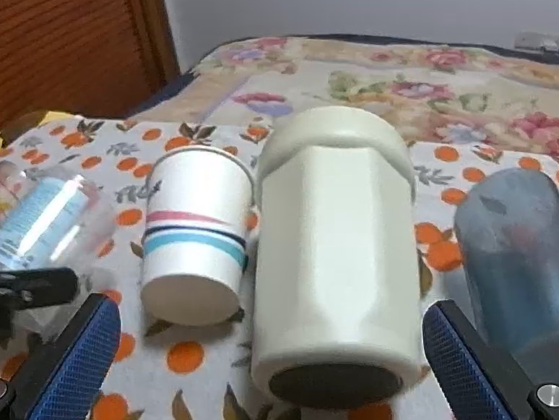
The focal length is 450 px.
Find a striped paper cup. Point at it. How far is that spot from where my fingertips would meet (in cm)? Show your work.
Where the fingertips would meet: at (274, 303), depth ≈ 12.9 cm
Striped paper cup: at (201, 188), depth ≈ 24.2 cm
Forward = object depth − fingertip depth = 24.2 − 12.9 = 11.3 cm
Right of the fingertips ≈ -3.9 cm
Down from the fingertips ≈ -3.2 cm
Total distance = √(forward² + right² + down²) = √(11.3² + (-3.9)² + (-3.2)²) = 12.4 cm
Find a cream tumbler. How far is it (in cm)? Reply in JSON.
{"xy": [337, 273], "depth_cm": 16.4}
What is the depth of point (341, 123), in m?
0.222
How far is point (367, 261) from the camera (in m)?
0.167
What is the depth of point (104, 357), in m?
0.103
